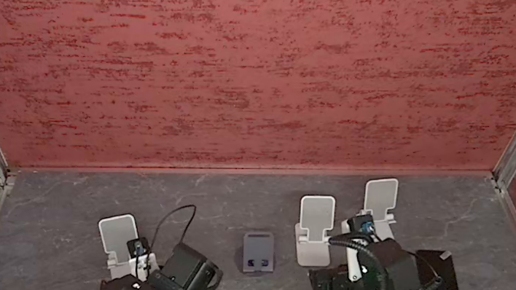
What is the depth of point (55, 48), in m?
1.016
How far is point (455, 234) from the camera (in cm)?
113.1
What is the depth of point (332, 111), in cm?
112.7
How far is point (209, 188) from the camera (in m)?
1.208
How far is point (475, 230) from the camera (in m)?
1.135
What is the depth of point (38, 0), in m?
0.942
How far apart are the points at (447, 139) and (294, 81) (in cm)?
39.1
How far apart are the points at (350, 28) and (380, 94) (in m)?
0.181
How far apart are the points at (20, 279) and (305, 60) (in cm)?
70.7
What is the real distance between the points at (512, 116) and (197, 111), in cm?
68.2
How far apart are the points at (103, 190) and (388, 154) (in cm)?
66.4
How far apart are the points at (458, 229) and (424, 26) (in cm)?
43.4
